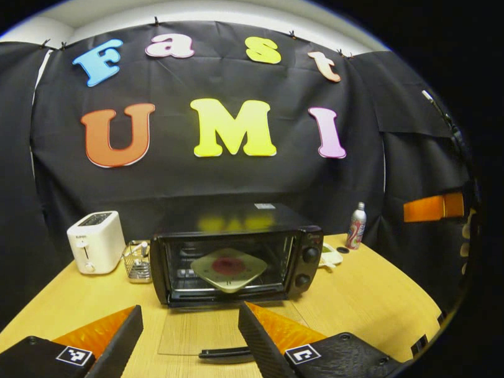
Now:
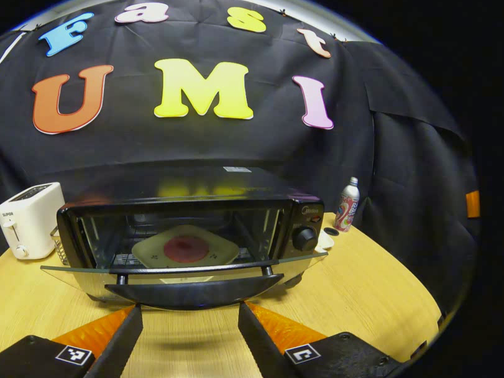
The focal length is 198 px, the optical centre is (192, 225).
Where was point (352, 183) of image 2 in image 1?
[359, 208]
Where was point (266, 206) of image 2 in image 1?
[284, 234]
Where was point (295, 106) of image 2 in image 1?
[312, 139]
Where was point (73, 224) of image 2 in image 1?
[160, 249]
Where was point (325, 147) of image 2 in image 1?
[340, 174]
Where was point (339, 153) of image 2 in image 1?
[352, 178]
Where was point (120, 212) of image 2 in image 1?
[194, 241]
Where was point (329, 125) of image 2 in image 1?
[342, 154]
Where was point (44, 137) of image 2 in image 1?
[98, 169]
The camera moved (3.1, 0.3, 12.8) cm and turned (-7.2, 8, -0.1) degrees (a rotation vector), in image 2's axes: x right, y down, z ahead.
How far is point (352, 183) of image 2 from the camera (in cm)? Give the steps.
Same point in image 1: (359, 208)
Lens distortion: too large to triangulate
Estimated depth ≈ 41.0 cm
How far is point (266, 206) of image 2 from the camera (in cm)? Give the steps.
Same point in image 1: (284, 234)
Lens distortion: too large to triangulate
Estimated depth ≈ 20.3 cm
